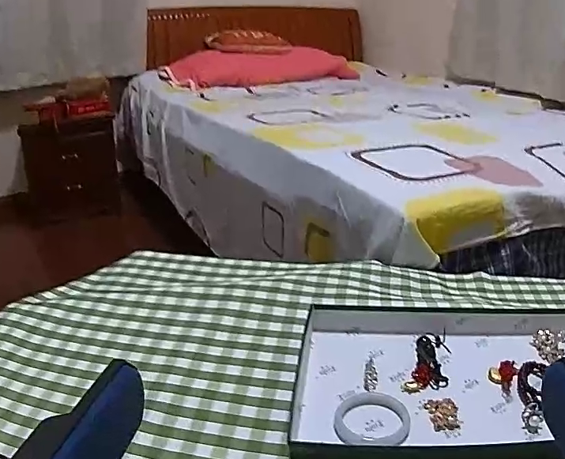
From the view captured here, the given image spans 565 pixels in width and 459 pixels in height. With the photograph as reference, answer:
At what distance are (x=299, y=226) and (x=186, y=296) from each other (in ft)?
1.280

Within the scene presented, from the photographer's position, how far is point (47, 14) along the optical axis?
203.5cm

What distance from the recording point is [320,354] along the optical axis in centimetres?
51.7

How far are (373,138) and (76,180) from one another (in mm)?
1555

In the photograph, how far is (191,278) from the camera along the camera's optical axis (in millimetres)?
724

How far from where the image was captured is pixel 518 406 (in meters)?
0.416

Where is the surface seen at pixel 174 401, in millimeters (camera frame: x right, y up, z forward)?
(-110, -168, 453)

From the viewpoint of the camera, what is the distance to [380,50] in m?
2.858

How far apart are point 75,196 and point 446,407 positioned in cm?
210.6

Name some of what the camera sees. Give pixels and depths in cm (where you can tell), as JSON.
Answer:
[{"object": "bed", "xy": [392, 162], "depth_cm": 94.7}, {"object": "nightstand", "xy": [68, 170], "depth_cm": 209.8}, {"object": "red-and-black cord charm", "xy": [427, 361]}, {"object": "dark green tray", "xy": [423, 458], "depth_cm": 34.9}, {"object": "pale bangle", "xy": [374, 419]}]

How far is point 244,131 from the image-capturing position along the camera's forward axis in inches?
48.33

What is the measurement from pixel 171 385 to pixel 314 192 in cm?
52.9

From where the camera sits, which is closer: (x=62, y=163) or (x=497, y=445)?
(x=497, y=445)

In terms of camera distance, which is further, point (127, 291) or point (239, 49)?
point (239, 49)

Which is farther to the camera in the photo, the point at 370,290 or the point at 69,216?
the point at 69,216

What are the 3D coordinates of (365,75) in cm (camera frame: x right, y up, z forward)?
(43.5, 83.4, 251.6)

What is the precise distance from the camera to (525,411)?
1.331ft

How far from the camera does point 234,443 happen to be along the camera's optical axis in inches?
15.89
